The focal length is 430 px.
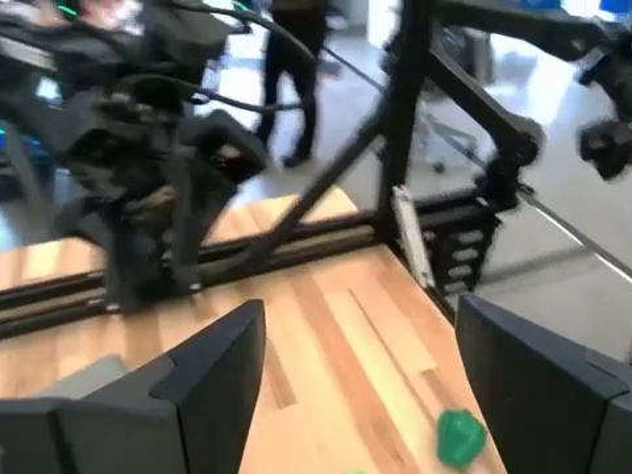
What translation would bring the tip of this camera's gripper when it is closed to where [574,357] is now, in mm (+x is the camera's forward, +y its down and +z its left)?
(-39, 0, -32)

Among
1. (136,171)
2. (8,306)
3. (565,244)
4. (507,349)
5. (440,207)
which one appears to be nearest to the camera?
(507,349)

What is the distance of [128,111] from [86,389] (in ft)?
1.09

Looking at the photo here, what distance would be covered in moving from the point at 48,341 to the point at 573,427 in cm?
62.9

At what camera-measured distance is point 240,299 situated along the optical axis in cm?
61.3

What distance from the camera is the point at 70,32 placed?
386 millimetres

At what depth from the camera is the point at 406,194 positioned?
657mm

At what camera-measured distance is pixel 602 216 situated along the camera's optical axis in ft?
8.19

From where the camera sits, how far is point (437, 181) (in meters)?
2.48

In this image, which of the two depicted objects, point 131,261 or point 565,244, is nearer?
point 131,261

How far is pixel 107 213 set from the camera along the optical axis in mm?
358

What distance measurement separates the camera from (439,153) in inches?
105.90

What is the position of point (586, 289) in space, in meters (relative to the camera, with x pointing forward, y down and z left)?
(2.055, 0.254, -1.322)

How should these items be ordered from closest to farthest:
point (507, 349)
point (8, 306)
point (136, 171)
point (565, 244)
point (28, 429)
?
point (28, 429) → point (507, 349) → point (136, 171) → point (8, 306) → point (565, 244)

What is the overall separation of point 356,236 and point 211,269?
9.53 inches

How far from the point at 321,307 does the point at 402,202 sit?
0.20 metres

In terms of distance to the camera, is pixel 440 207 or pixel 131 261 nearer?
pixel 131 261

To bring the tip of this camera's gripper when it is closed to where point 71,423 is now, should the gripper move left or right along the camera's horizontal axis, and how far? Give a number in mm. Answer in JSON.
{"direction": "left", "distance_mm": 33}

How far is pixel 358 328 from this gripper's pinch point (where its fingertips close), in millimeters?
481

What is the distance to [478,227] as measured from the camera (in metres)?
0.78

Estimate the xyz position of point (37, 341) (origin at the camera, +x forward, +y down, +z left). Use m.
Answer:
(0.548, 0.135, 0.360)

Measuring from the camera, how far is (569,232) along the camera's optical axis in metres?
2.40

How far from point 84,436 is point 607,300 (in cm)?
242.4

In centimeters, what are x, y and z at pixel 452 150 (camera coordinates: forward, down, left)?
(271.8, -55.1, -87.1)

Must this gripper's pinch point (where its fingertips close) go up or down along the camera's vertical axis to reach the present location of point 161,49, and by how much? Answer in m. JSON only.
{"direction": "up", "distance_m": 0.171}

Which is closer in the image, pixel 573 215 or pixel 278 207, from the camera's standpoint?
pixel 278 207
